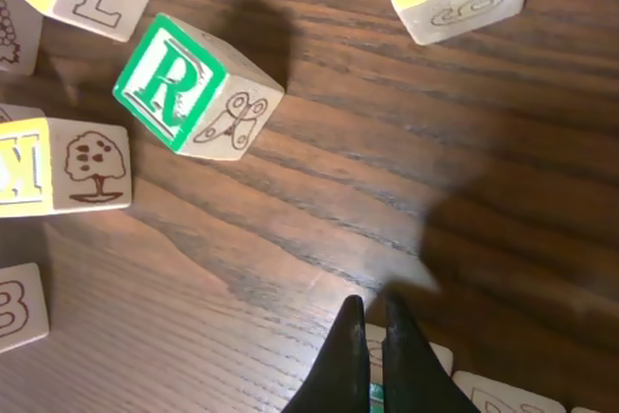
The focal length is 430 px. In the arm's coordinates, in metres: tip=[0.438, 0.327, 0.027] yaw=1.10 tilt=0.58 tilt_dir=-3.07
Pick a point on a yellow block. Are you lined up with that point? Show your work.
Yellow block: at (16, 141)
Spot straight below the gripper: (396, 299)
Error right in the image ≈ -0.116 m
Error up in the image ≈ 0.047 m
Image right, in the arm's axes = (cos(yaw), sin(yaw)) = (cos(1.10), sin(1.10)) = (0.454, 0.891)
Image up, in the arm's axes = (-sin(yaw), cos(yaw)) = (-0.891, 0.454)
Move = error right × image right + error up × image up = -0.116 × (0.454, 0.891) + 0.047 × (-0.891, 0.454) = (-0.095, -0.082) m
New position = tip + move = (0.438, 0.327) + (-0.095, -0.082) = (0.343, 0.245) m
Distance to move = √((-0.095)² + (-0.082)²) = 0.125 m
Lined up (within 0.02 m)? 0.125 ≥ 0.02, so no
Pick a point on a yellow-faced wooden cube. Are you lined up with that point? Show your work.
Yellow-faced wooden cube: at (57, 161)
Spot straight below the gripper: (396, 299)
Error right in the image ≈ -0.101 m
Error up in the image ≈ 0.040 m
Image right, in the arm's axes = (cos(yaw), sin(yaw)) = (cos(1.10), sin(1.10)) = (0.454, 0.891)
Image up, in the arm's axes = (-sin(yaw), cos(yaw)) = (-0.891, 0.454)
Move = error right × image right + error up × image up = -0.101 × (0.454, 0.891) + 0.040 × (-0.891, 0.454) = (-0.081, -0.072) m
New position = tip + move = (0.438, 0.327) + (-0.081, -0.072) = (0.357, 0.255) m
Distance to move = √((-0.081)² + (-0.072)²) = 0.108 m
Lined up (within 0.02 m)? 0.108 ≥ 0.02, so no
